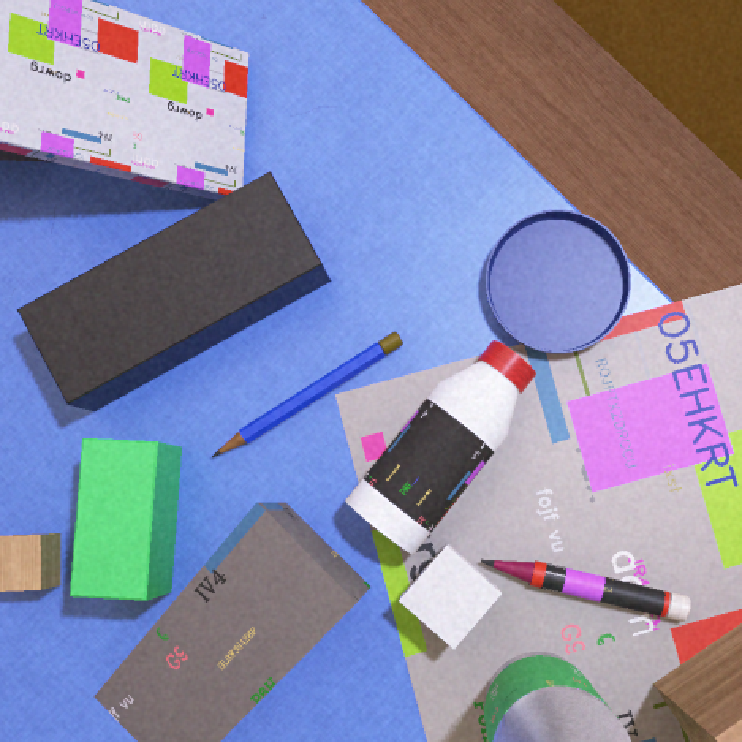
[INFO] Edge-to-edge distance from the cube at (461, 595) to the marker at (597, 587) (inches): 0.2
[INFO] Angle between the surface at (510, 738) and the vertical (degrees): 24
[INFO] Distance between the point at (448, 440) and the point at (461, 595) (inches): 3.2
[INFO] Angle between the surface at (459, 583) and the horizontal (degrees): 0
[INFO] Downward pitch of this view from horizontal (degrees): 82
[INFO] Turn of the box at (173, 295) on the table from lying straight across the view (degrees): 29
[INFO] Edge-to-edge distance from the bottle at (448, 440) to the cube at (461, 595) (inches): 0.4
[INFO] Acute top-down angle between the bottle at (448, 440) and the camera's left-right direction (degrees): 51
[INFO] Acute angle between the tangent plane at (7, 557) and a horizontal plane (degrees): 0
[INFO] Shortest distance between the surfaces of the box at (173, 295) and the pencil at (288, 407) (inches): 1.7
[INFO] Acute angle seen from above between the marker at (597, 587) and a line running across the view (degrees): 14
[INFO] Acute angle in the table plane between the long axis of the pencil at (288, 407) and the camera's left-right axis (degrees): 32
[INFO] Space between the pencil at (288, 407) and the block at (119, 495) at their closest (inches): 0.7
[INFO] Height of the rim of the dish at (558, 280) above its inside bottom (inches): 0.4
